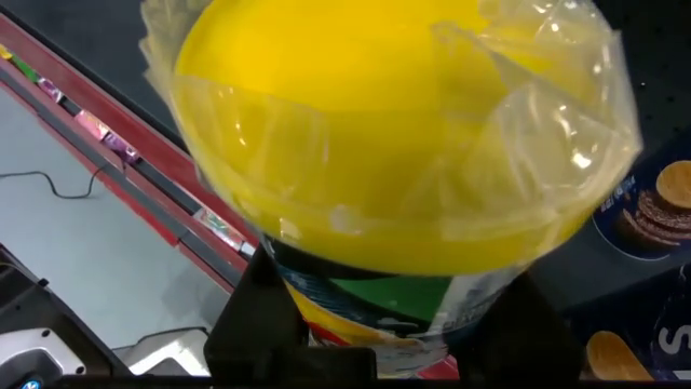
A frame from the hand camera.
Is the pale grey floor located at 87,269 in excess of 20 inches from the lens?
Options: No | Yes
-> Yes
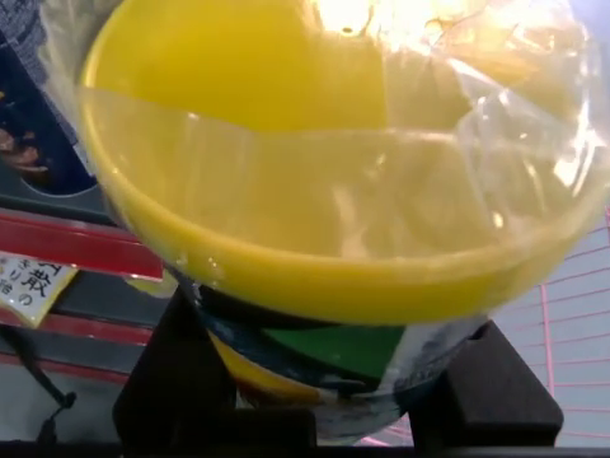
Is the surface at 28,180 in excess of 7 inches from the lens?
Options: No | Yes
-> Yes
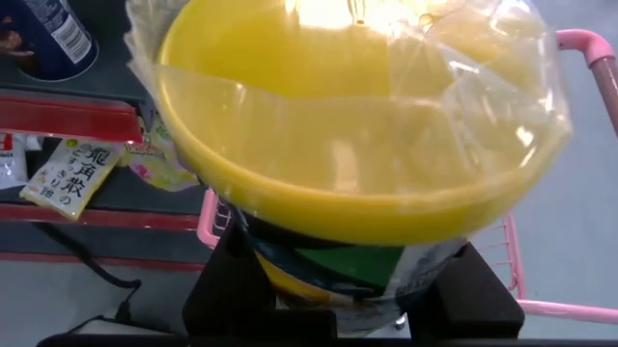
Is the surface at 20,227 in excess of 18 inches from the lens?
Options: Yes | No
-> Yes
